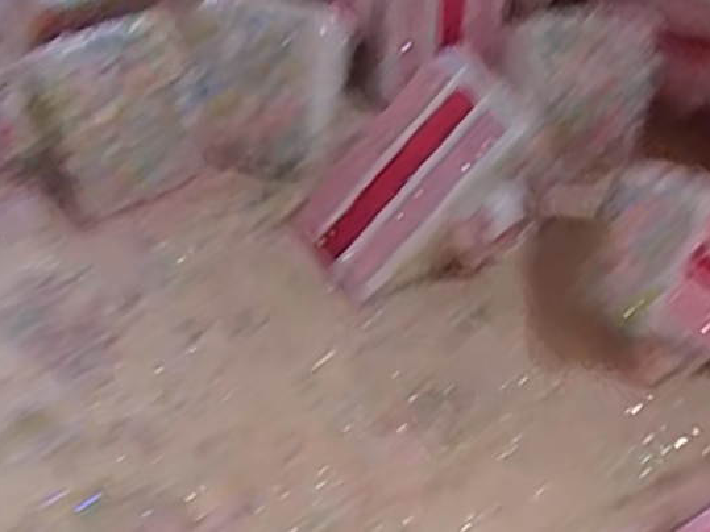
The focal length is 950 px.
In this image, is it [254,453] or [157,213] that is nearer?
[254,453]

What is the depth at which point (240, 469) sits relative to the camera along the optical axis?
0.308m

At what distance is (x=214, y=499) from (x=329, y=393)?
0.054 meters

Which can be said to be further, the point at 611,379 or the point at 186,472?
the point at 611,379

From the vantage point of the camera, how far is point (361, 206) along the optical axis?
13.82 inches

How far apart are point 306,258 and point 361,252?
2.4 cm

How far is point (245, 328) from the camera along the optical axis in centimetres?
34.3

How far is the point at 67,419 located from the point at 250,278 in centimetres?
8.3

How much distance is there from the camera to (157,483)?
0.990ft

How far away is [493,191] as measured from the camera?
1.093 ft

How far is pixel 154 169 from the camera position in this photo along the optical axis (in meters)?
0.361

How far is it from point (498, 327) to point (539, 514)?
74 mm

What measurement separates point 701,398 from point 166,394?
0.619 ft

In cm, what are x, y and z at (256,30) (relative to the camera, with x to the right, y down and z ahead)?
(-3.7, -8.8, 35.5)

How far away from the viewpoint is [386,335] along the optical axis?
1.126 feet

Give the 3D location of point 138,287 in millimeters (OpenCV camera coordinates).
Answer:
(-79, 8, 347)

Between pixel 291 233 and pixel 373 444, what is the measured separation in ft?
0.299

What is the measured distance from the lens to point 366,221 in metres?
0.348

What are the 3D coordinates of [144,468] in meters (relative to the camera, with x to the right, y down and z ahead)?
(-0.068, 0.065, 0.305)

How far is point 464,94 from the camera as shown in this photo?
13.21 inches
